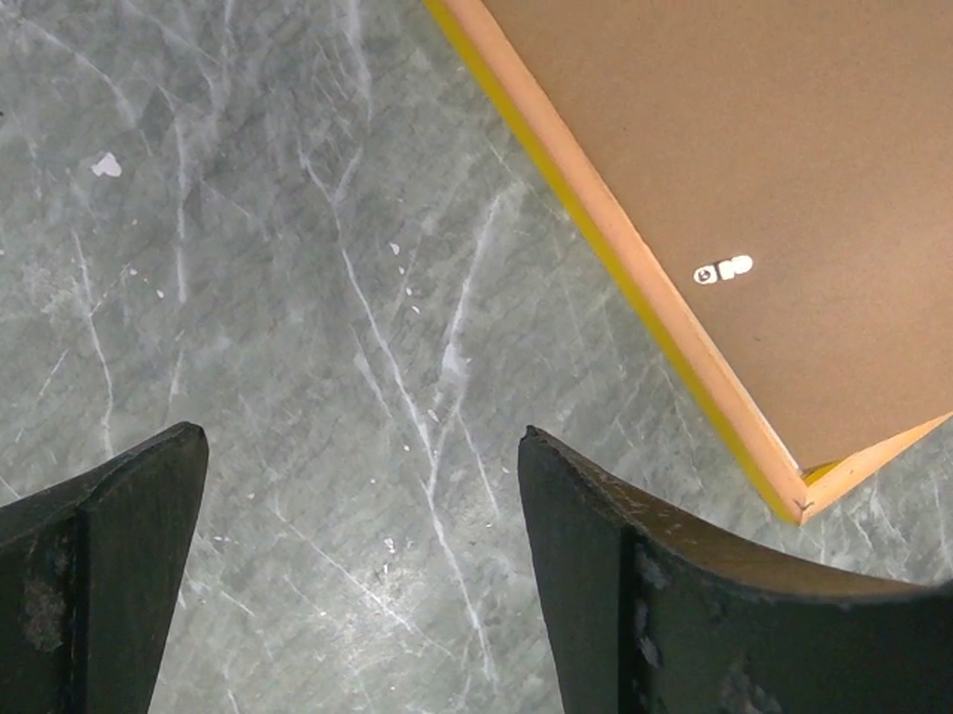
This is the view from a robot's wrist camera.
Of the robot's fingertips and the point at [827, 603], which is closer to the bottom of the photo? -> the point at [827, 603]
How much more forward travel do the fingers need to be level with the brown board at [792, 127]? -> 17.0 cm
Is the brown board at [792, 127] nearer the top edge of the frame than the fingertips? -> yes
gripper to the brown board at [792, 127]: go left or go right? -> right
